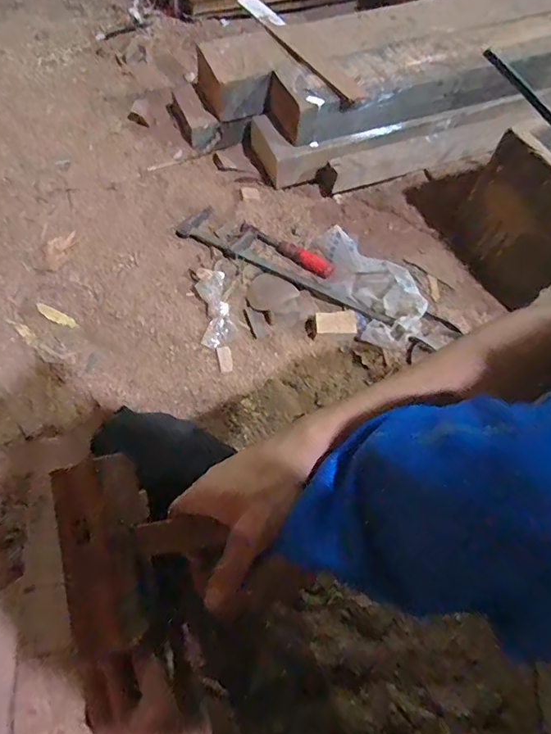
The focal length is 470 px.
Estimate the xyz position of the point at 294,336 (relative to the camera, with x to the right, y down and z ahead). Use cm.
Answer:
(2.7, -4.7, 69.0)

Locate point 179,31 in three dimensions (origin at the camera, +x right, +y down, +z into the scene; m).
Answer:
(-0.246, -0.862, 1.112)

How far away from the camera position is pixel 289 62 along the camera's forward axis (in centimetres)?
77.5

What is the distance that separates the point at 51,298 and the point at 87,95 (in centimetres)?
54.9

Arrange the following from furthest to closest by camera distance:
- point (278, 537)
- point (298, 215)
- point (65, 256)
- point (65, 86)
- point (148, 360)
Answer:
point (65, 86)
point (298, 215)
point (65, 256)
point (148, 360)
point (278, 537)

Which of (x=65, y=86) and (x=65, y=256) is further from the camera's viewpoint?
(x=65, y=86)

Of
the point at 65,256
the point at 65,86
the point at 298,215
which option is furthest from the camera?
the point at 65,86

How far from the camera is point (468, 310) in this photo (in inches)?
29.16

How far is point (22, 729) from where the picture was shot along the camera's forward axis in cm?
39.5

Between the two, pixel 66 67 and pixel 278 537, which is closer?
pixel 278 537

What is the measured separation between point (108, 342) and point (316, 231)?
1.273 feet

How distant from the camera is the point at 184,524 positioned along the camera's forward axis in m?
0.373

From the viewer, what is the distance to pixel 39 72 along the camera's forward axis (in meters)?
0.983

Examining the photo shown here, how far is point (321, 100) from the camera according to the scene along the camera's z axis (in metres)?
0.731

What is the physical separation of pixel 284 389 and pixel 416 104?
0.564m

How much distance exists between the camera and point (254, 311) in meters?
0.696

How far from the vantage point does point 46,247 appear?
0.736 metres

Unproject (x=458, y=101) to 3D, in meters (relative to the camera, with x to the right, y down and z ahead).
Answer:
(0.342, -0.498, 0.854)

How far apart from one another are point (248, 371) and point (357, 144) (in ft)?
1.516

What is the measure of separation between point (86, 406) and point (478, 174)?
26.07 inches

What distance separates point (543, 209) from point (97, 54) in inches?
39.73

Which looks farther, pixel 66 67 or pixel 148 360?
pixel 66 67

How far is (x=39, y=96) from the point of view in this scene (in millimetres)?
937
